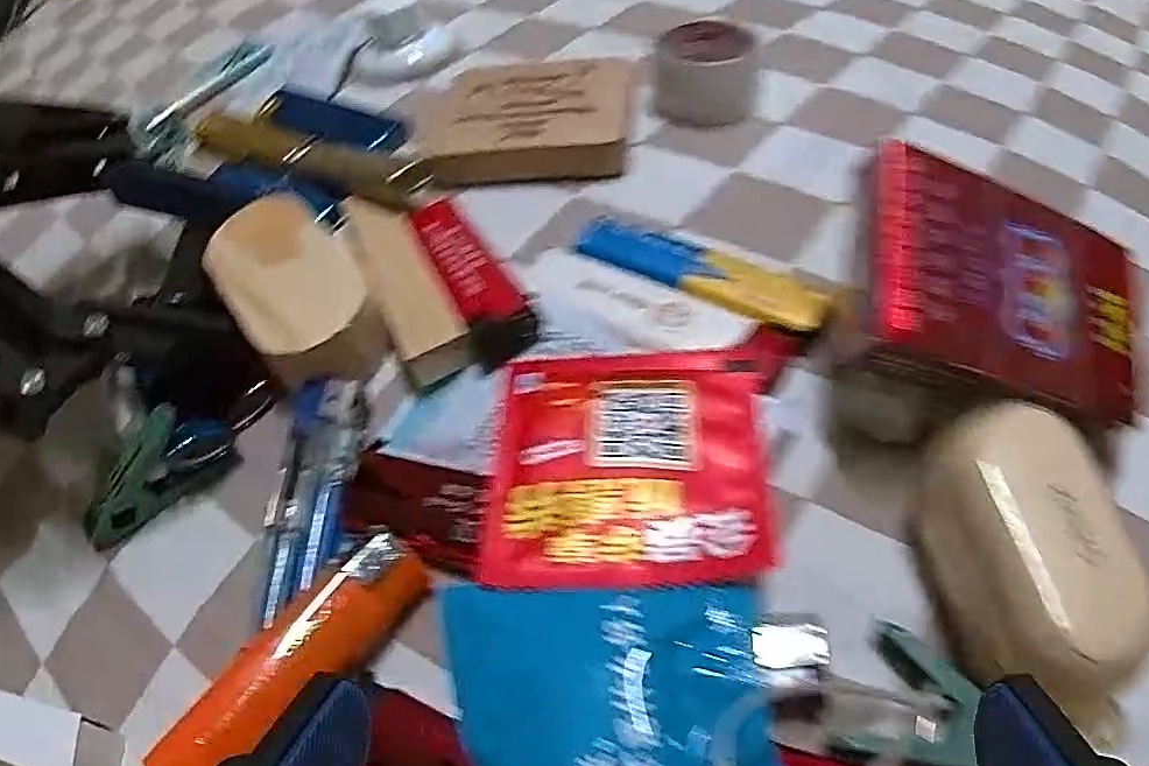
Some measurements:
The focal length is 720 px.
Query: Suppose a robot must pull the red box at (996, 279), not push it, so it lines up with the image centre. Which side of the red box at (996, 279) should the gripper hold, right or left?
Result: Left.
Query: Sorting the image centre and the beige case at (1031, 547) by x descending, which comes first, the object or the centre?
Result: The object.
